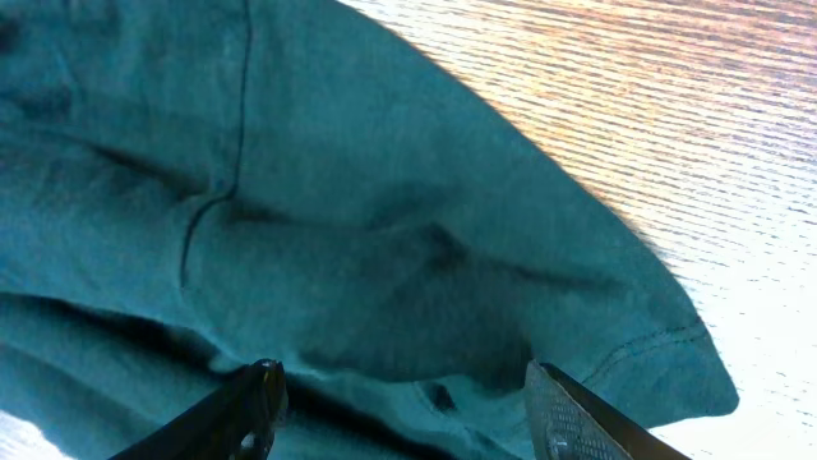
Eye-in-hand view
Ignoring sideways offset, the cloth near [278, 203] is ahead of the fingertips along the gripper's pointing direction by 6.9 cm.
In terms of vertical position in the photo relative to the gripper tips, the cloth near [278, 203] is further up.
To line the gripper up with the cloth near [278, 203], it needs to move 4.6 cm to the left.
